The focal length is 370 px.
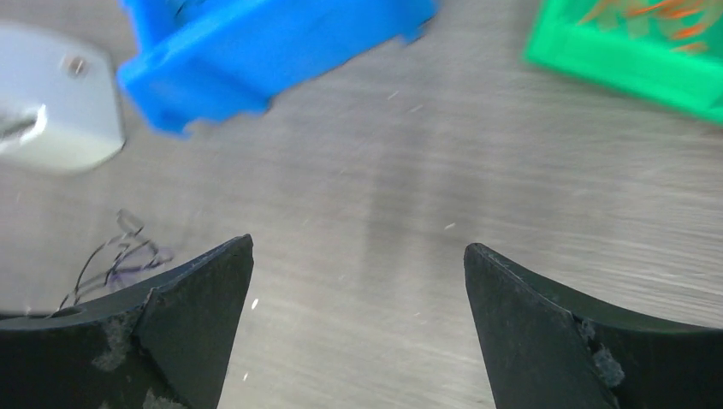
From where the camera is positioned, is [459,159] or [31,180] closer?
[459,159]

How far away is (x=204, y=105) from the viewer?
11.21 inches

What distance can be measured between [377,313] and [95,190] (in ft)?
1.019

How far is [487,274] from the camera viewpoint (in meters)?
0.121

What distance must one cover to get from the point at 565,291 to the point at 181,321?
0.319 feet

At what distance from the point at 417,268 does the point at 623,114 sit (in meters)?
0.170

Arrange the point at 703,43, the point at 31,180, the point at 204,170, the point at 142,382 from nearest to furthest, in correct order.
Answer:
the point at 142,382
the point at 703,43
the point at 204,170
the point at 31,180

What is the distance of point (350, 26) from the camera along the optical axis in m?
0.249

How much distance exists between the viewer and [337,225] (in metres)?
0.292

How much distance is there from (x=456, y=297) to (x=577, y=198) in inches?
4.12

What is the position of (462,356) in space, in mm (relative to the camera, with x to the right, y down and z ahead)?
(71, 107, 260)

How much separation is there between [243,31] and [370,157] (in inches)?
4.83

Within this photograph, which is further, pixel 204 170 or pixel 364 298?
pixel 204 170

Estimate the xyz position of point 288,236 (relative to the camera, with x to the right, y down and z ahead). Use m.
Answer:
(-0.060, 0.026, 0.304)

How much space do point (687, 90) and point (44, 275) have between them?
0.560m

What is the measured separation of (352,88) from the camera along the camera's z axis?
29.3cm

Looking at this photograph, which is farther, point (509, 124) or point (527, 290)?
point (509, 124)

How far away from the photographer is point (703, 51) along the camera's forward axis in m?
0.219

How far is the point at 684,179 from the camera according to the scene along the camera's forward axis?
0.226 metres

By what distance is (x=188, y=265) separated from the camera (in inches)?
4.36

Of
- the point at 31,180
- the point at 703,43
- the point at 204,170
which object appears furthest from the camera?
the point at 31,180

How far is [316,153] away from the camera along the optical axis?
0.300 m

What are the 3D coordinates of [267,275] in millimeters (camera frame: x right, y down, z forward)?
(-78, 60, 309)
